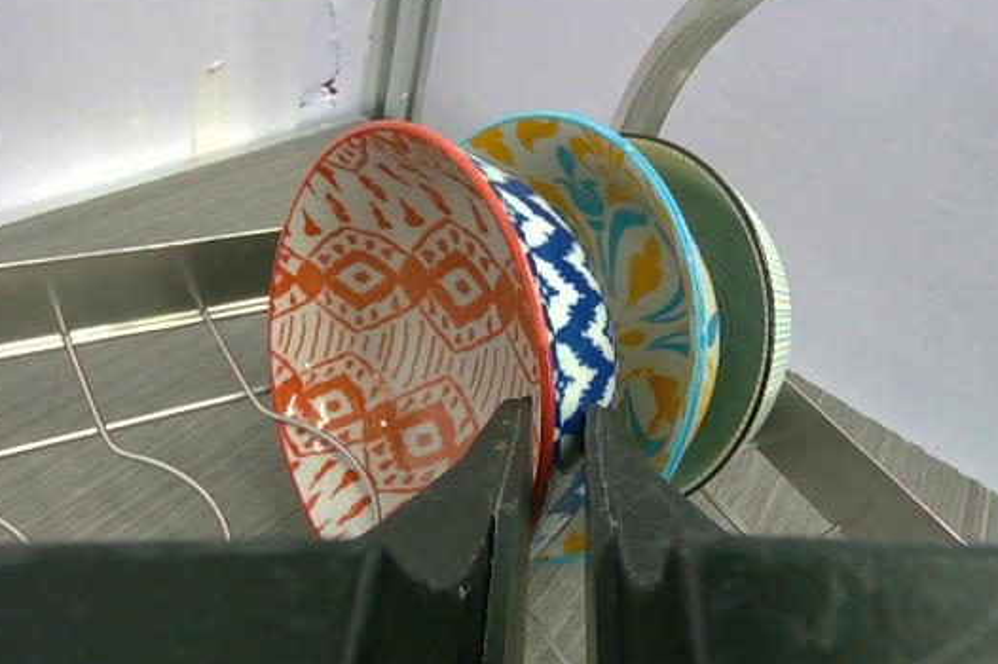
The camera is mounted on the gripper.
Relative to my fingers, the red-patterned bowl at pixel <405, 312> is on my left.
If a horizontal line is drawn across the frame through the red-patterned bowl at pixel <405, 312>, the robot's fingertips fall below it.
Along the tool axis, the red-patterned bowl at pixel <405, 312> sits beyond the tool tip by 64 millimetres.
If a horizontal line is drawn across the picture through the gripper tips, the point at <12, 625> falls below it.
